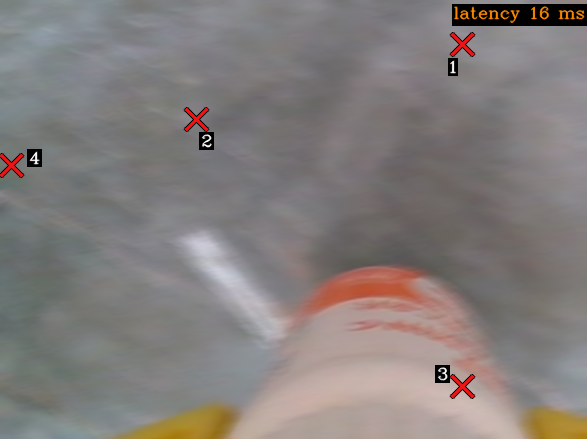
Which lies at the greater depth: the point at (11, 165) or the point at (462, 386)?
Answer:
point at (11, 165)
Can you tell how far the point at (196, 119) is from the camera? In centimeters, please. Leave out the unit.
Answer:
15.2
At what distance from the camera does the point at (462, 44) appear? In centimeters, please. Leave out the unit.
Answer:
13.4
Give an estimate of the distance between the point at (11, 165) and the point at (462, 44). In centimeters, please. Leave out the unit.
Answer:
11.6
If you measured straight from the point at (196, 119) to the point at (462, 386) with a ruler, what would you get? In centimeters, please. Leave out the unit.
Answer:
10.1
